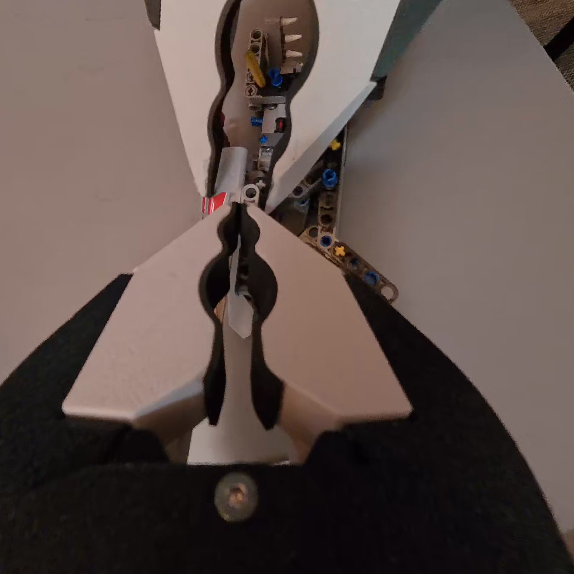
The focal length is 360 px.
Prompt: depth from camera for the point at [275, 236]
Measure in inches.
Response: About 4.4 inches

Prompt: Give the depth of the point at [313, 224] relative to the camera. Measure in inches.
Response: About 6.4 inches

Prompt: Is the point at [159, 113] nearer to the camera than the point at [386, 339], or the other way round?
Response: The point at [386, 339]

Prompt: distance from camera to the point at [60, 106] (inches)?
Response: About 8.2 inches

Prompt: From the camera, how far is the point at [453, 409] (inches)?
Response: About 2.9 inches

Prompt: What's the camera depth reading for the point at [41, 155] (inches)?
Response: About 8.0 inches

